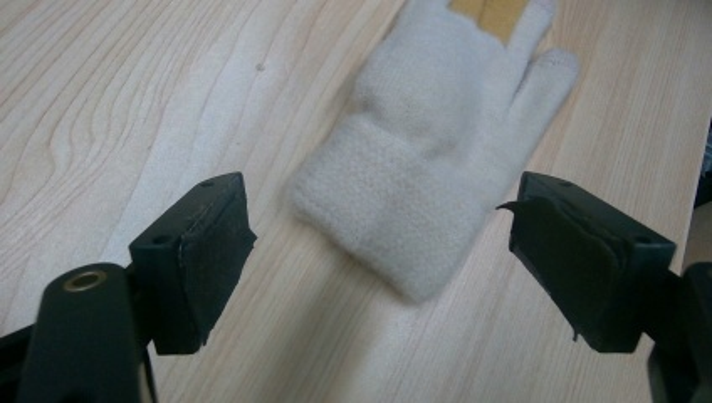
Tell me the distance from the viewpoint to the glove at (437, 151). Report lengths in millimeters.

166 mm

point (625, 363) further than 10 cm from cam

yes

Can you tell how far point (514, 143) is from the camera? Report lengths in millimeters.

188 mm

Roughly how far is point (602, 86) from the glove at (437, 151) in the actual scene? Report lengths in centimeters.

12.5 cm

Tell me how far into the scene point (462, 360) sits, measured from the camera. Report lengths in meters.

0.153 m

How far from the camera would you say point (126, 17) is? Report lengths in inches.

6.7 in

